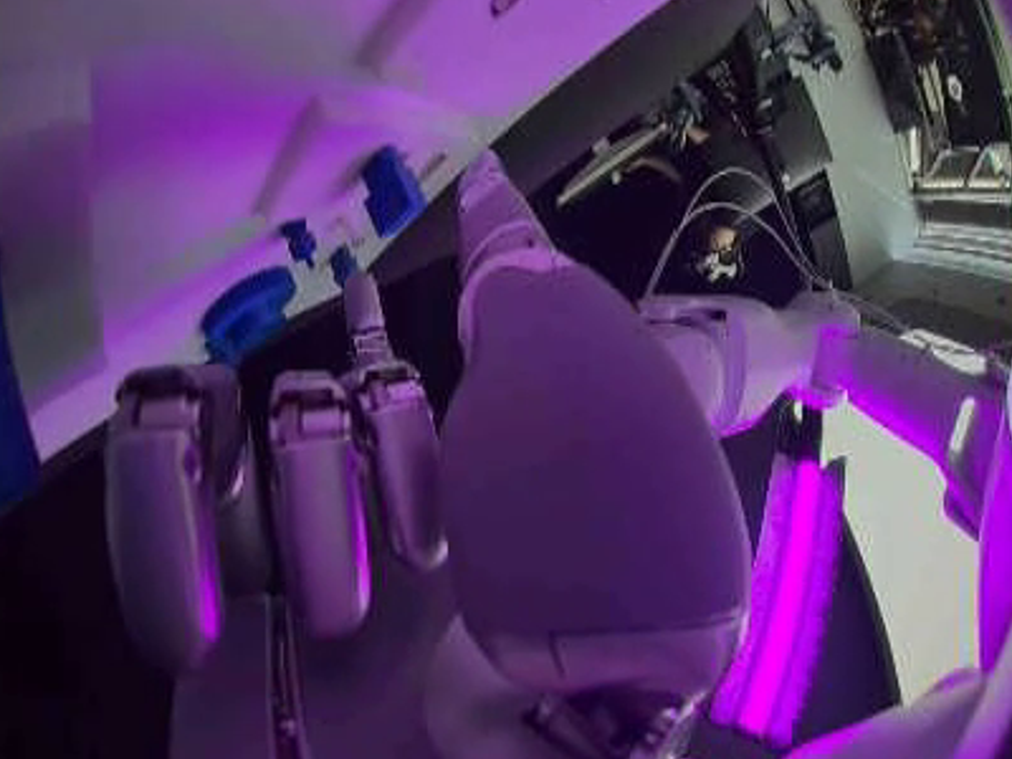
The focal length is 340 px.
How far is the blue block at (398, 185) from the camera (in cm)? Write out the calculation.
Real size ~ 2.2 cm
Edge pixels: (369, 201), (416, 177)
Size in pixels = sqrt((416 - 369)**2 + (201 - 177)**2) = 53 px
Depth = focal length * real size / size in pixels = 340 * 2.2 / 53 = 14.1 cm
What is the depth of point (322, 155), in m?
0.111
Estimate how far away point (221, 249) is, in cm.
12.3
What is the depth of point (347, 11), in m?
0.070
